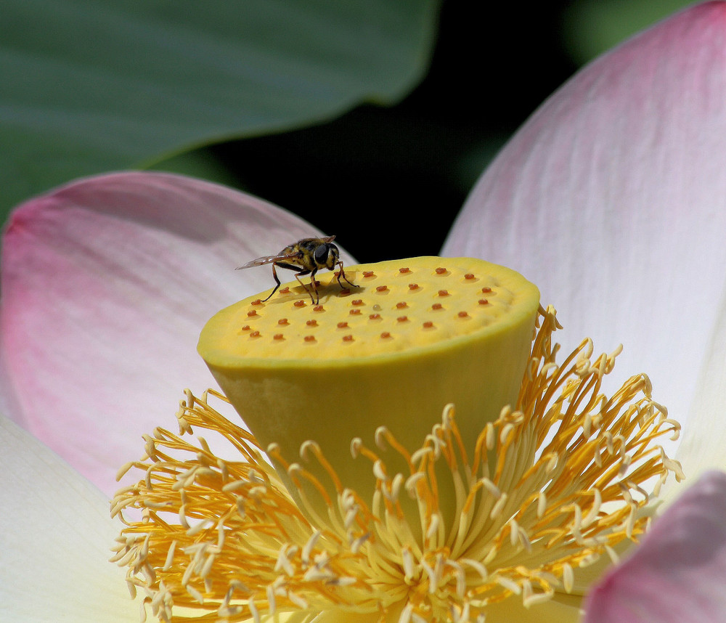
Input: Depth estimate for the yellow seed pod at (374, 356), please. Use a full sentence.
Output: In this image, the depth of the yellow seed pod at (374, 356) is roughly 0.135 m.
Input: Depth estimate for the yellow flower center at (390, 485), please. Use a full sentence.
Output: In this image, the depth of the yellow flower center at (390, 485) is roughly 0.145 m.
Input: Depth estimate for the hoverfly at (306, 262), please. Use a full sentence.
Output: In this image, the depth of the hoverfly at (306, 262) is roughly 0.151 m.
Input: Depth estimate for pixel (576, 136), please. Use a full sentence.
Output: In this image, the depth of pixel (576, 136) is roughly 0.184 m.
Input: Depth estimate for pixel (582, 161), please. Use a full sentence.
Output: In this image, the depth of pixel (582, 161) is roughly 0.184 m.
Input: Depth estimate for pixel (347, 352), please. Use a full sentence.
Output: In this image, the depth of pixel (347, 352) is roughly 0.136 m.
